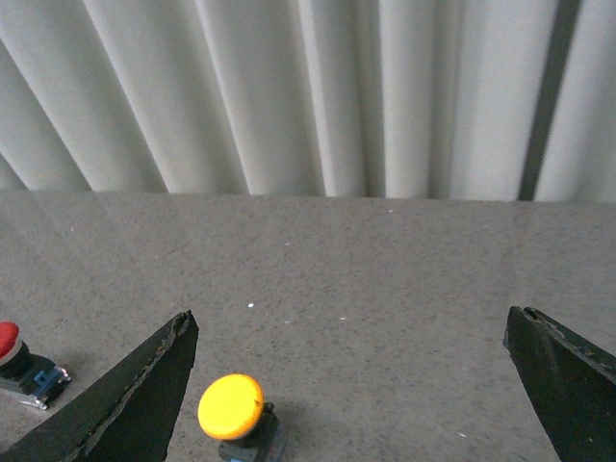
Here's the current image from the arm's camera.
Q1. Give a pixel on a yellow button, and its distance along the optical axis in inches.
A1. (232, 407), 8.7 inches

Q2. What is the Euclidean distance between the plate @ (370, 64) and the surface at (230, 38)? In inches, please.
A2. I can't tell, because I don't see any plate.

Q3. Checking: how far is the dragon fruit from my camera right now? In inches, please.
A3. I can't find the dragon fruit in this picture.

